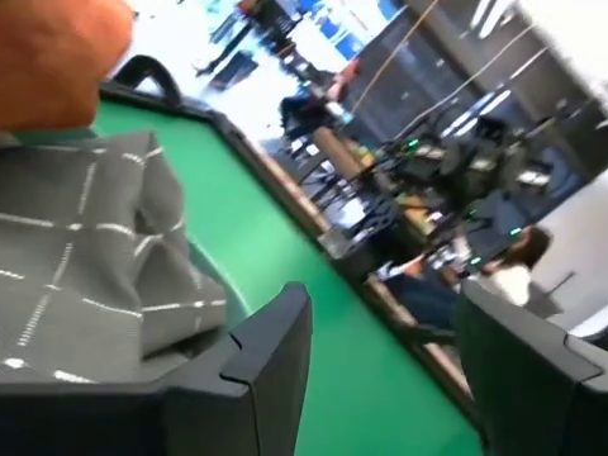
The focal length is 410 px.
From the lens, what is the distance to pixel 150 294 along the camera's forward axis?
16.4cm

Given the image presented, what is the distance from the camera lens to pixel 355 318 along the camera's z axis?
65.4cm

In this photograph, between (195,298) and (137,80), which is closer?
(195,298)

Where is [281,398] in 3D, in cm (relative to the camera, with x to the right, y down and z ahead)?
(-0.4, 3.1, 7.4)

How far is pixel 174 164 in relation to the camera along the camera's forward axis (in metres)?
0.546

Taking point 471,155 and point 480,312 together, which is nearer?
point 480,312

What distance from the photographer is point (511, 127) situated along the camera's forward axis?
21.89 inches

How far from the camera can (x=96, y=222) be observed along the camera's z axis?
0.493ft

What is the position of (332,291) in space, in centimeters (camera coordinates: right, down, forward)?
(4.7, 10.3, 65.8)

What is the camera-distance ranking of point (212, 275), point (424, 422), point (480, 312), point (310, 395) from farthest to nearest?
point (424, 422) > point (310, 395) > point (212, 275) > point (480, 312)

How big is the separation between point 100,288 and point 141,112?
49.9 centimetres

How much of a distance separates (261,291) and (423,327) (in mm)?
392

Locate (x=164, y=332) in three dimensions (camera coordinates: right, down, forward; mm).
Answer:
(-52, 40, 160)

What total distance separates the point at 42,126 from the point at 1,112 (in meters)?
0.022

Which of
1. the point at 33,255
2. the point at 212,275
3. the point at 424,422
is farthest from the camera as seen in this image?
the point at 424,422

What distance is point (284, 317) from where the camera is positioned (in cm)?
8.2

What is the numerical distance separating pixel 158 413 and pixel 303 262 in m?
0.620

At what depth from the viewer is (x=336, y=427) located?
401mm

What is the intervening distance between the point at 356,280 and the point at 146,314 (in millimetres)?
597

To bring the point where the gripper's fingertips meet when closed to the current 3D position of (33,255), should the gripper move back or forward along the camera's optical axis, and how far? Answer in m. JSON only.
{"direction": "forward", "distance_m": 0.030}

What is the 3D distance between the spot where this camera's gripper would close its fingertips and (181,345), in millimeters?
103

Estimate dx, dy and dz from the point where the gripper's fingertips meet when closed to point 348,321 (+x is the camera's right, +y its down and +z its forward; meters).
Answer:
(0.049, 0.122, 0.515)

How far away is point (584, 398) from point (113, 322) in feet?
0.362

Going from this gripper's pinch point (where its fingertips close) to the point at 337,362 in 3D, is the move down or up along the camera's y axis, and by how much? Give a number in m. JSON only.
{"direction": "down", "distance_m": 0.146}

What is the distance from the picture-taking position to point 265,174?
79.1 cm

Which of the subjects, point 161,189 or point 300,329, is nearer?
point 300,329

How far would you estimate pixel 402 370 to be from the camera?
64.8cm
